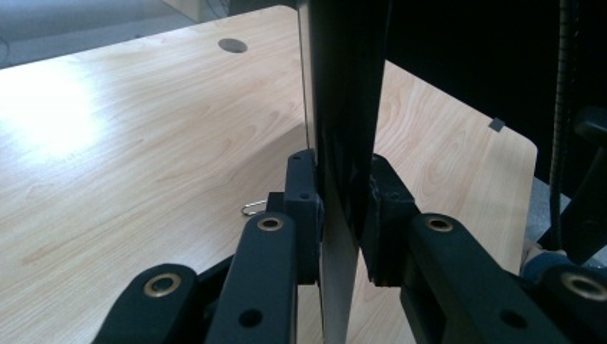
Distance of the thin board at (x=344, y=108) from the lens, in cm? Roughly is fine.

The depth is 7 cm.

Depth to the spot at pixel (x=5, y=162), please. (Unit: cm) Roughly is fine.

The camera is 28 cm from the spot at pixel (x=5, y=162).

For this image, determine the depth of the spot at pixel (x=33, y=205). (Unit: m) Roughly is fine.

0.26 m, roughly.

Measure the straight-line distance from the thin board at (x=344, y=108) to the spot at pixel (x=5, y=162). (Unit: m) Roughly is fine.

roughly 0.35 m

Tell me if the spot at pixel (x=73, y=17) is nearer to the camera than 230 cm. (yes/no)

Yes.

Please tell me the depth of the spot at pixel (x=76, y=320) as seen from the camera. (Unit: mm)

Maybe 217 mm.

